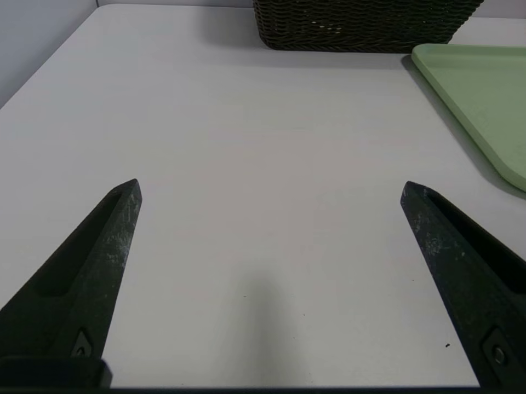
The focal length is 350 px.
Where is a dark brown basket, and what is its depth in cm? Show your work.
Pixel: (302, 25)
Edge pixels: (257, 26), (459, 26)
Size in pixels = 459 - 257 = 202 px
Real size: about 23.9 cm
Distance from the camera = focal length * real size / size in pixels = 350 * 23.9 / 202 = 41.4 cm
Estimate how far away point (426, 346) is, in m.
0.176
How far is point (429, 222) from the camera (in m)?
0.106
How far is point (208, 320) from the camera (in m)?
0.183
